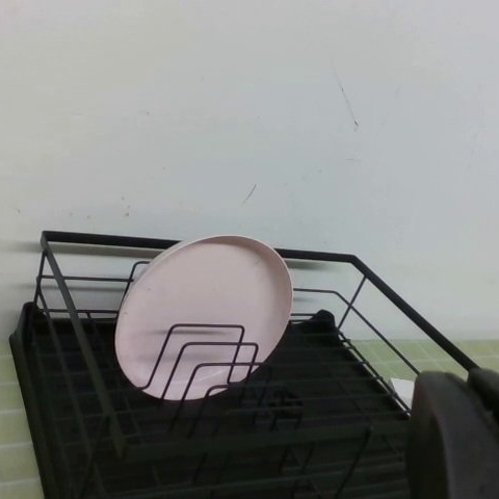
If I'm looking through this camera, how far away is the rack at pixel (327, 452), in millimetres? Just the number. 648
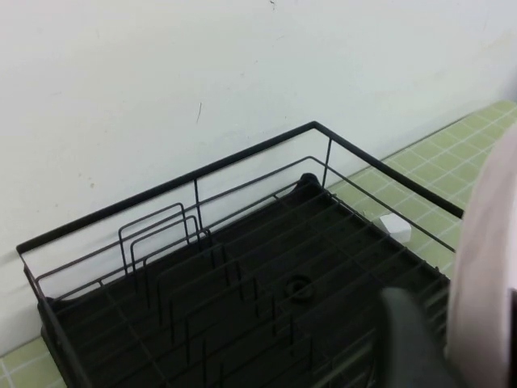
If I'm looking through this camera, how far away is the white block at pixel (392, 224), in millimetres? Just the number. 680
